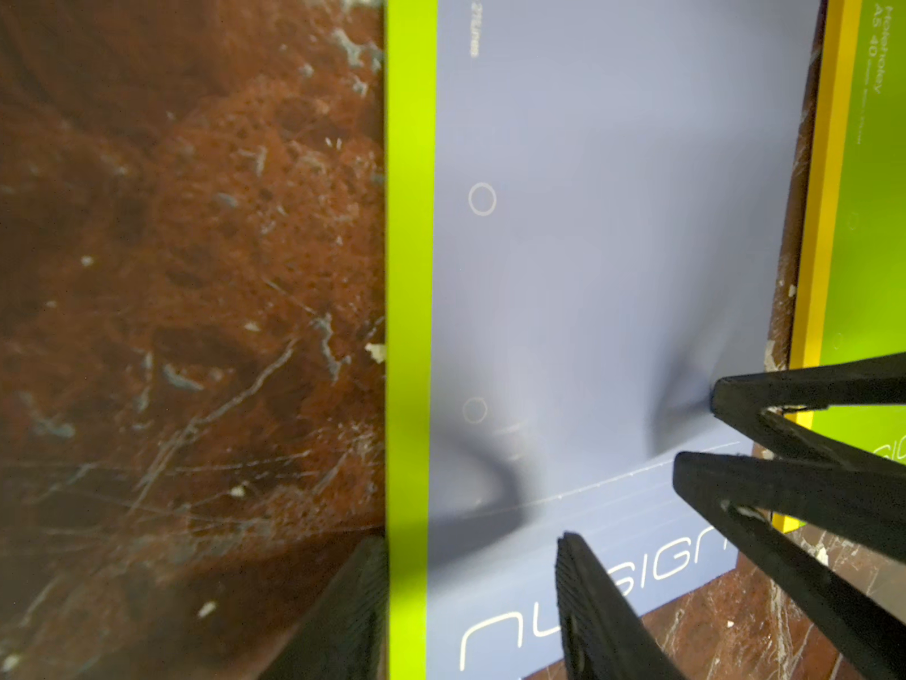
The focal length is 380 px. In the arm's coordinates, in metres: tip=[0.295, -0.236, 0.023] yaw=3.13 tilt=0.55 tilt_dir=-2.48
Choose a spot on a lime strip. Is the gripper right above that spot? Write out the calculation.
Lime strip: at (409, 295)
Going straight down, the gripper lands at: (460, 536)
Gap right in the image ≈ -0.013 m
Gap up in the image ≈ 0.060 m
Image right, in the arm's axes = (cos(yaw), sin(yaw)) = (cos(3.13), sin(3.13)) = (-1.000, 0.012)
Image up, in the arm's axes = (-sin(yaw), cos(yaw)) = (-0.012, -1.000)
Move = gap right × image right + gap up × image up = -0.013 × (-1.000, 0.012) + 0.060 × (-0.012, -1.000) = (0.012, -0.060) m
New position = tip + move = (0.295, -0.236) + (0.012, -0.060) = (0.307, -0.296) m
Length of the move = √(0.012² + (-0.060)²) = 0.061 m
Lined up (within 0.02 m)? 0.061 ≥ 0.02, so no
